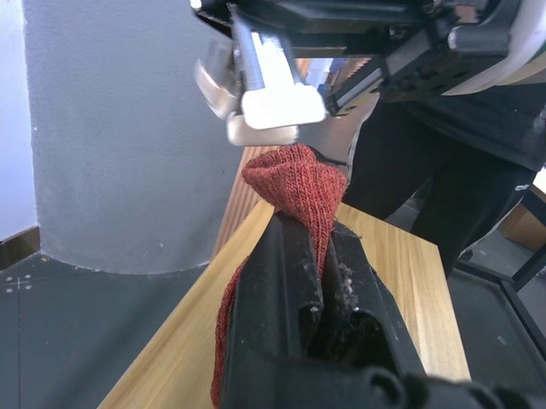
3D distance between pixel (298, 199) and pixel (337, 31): 58 mm
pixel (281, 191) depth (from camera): 81 mm
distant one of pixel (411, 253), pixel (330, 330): Pixel (411, 253)
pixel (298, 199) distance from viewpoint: 79 mm
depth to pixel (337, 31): 102 mm
